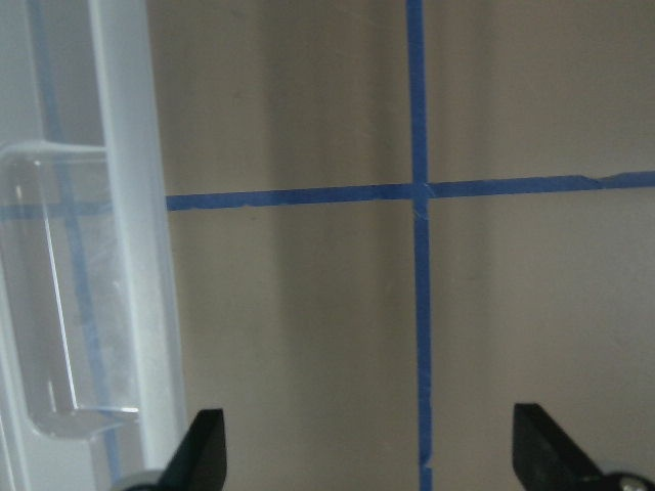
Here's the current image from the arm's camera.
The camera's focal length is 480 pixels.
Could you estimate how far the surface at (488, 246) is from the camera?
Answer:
Looks like 30.7 centimeters.
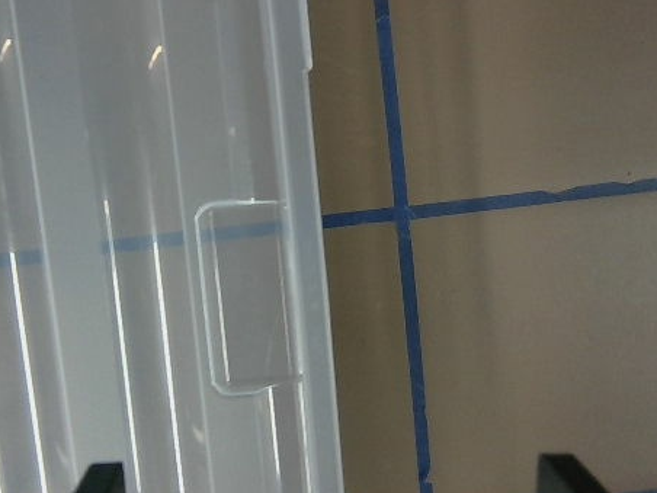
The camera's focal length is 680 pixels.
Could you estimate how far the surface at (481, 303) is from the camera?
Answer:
Looks like 49.1 centimeters.
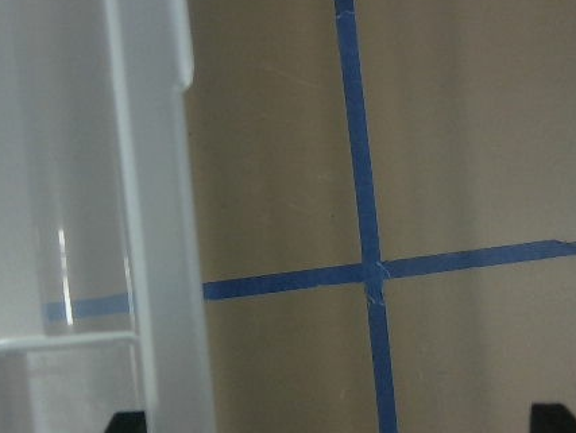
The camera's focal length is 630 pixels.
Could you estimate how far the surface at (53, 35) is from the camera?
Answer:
Looks like 30.3 centimeters.
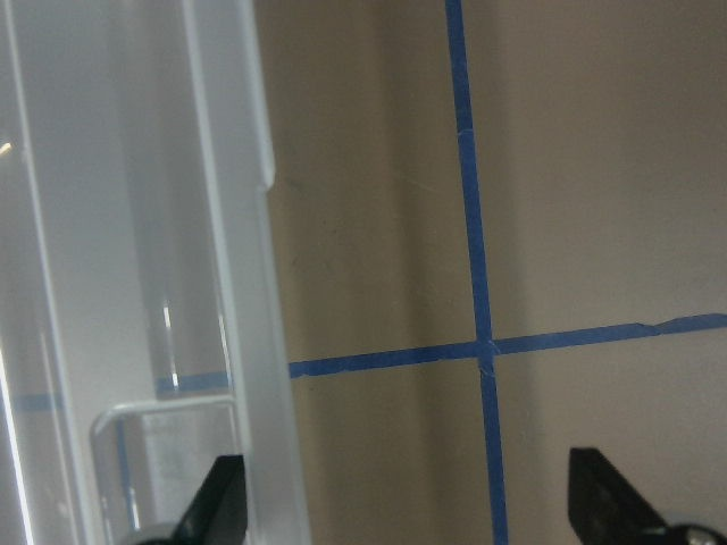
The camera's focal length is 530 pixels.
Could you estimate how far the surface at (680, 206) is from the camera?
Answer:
Looks like 32.8 centimeters.
